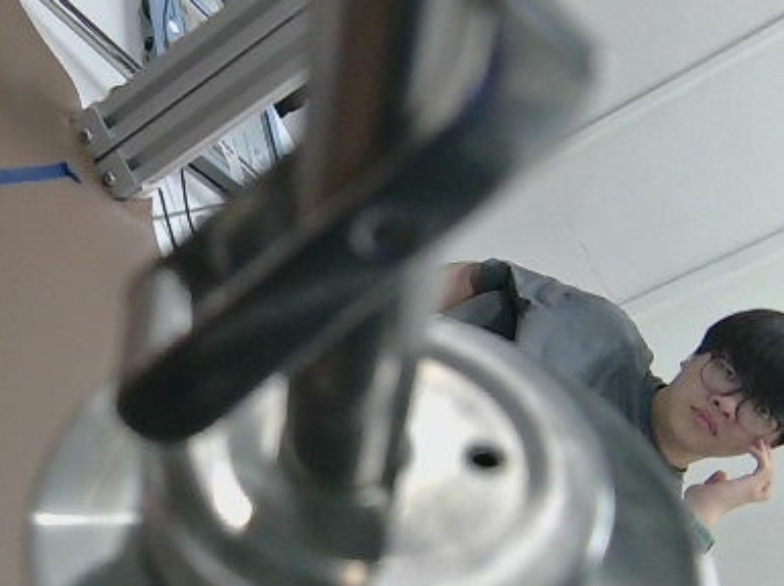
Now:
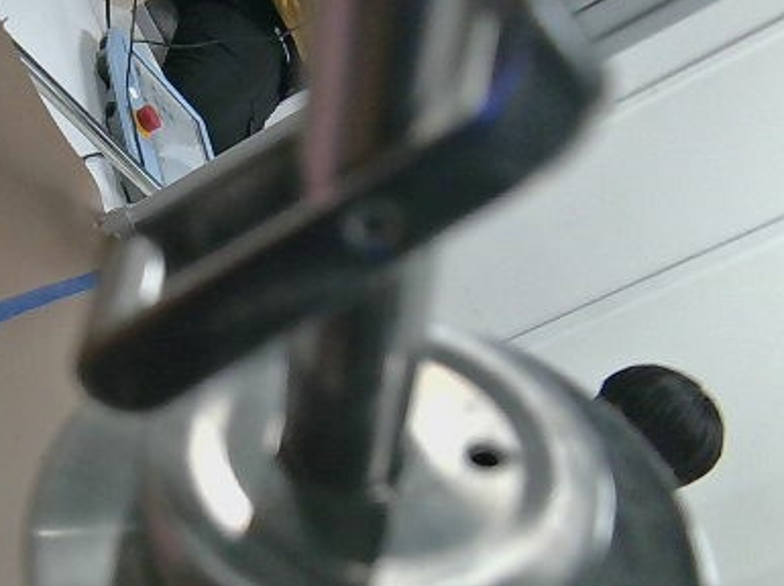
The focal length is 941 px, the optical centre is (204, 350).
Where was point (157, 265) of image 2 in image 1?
moved
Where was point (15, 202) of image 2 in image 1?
out of view
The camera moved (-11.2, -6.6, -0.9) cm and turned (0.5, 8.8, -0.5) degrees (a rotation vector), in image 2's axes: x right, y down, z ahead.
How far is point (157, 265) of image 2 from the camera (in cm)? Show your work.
Same point in image 1: it moved, so can't triangulate
Depth ≈ 12.3 cm
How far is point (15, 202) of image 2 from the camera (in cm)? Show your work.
Same point in image 1: out of view, so can't triangulate
Depth ≈ 54.8 cm
